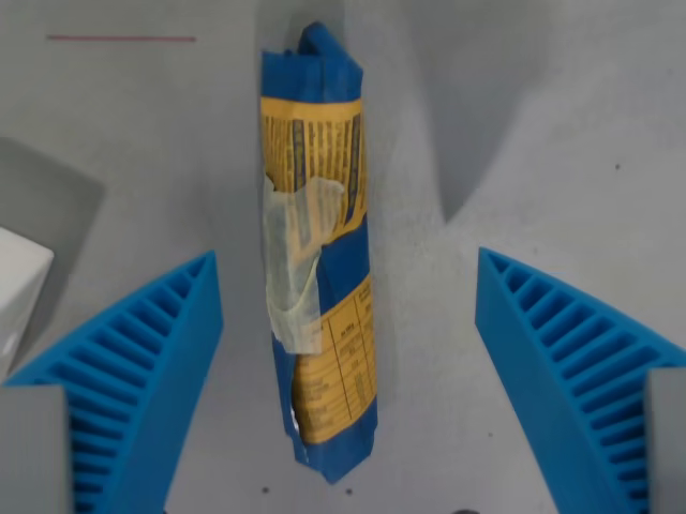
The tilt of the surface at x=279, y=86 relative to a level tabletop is 50 degrees.
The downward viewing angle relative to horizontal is 64 degrees.
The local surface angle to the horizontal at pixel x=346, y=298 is 51 degrees.
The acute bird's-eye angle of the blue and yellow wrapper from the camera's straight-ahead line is 4 degrees.
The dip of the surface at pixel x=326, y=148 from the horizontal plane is 14 degrees.
